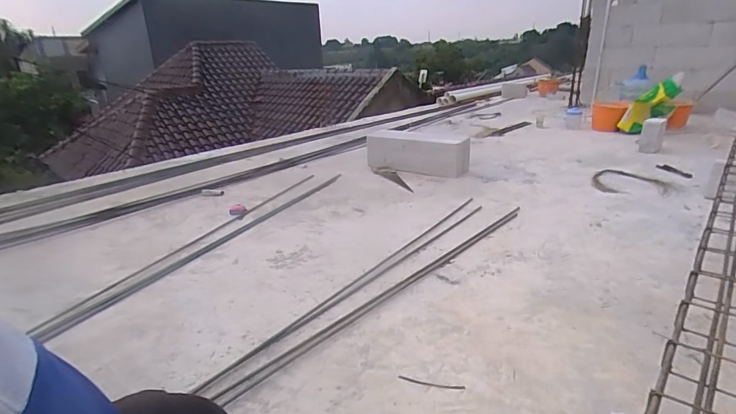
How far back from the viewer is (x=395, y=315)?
1.156 m

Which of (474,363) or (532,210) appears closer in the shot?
(474,363)

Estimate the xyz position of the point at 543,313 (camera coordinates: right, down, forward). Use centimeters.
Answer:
(50.5, 30.7, 116.7)

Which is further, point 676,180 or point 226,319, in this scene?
point 676,180

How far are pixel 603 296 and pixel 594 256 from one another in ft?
0.927

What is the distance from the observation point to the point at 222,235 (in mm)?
1863

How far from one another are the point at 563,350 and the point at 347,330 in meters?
0.556

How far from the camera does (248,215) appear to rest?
2.041 meters

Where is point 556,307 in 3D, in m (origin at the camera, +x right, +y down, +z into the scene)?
(0.555, 0.297, 1.196)

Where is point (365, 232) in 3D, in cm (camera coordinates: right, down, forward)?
(-1.1, 11.1, 178.2)

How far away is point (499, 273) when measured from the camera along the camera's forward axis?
1401mm

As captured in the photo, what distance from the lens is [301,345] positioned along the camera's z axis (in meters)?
1.054

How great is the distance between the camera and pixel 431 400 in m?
0.871

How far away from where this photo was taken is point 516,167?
2772 mm

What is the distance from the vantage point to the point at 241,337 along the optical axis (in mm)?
1114

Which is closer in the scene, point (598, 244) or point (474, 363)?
point (474, 363)

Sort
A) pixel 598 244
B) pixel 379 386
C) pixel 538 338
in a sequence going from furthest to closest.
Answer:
pixel 598 244
pixel 538 338
pixel 379 386

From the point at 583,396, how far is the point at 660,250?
0.876 m

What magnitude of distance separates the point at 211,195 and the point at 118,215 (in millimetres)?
547

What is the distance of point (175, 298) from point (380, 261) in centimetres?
70.9

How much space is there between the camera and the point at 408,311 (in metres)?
1.168

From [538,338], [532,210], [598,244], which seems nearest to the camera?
[538,338]

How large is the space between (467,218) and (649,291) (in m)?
0.775
